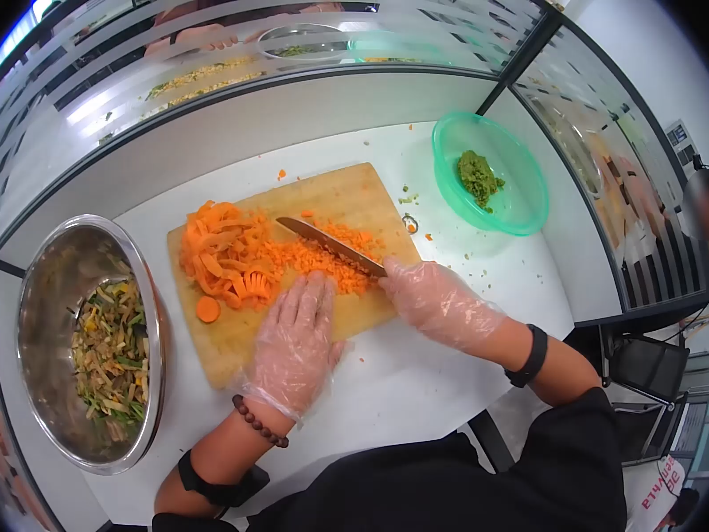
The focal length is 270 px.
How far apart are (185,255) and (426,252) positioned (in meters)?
0.324

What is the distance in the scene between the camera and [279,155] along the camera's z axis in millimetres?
387

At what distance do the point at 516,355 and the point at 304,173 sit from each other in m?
0.371

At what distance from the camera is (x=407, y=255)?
36.4cm

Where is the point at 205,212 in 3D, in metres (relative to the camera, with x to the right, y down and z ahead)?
(-0.178, -0.067, 0.289)

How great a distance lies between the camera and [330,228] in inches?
13.75

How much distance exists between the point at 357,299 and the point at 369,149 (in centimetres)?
25.0

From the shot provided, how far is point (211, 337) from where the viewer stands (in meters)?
0.286

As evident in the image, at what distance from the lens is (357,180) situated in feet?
1.234

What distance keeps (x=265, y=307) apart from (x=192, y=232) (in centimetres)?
12.4

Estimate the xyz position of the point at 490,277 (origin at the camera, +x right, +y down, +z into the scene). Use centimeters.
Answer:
(21.9, 1.7, 40.2)

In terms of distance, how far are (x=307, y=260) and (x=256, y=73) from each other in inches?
16.74

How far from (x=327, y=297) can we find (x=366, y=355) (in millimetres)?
95

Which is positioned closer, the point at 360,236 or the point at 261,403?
the point at 261,403

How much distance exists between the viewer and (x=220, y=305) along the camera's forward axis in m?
0.299

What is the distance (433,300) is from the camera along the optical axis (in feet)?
0.872

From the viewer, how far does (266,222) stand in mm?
339

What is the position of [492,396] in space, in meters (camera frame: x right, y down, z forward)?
(0.221, 0.203, 0.357)

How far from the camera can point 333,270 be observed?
1.066ft
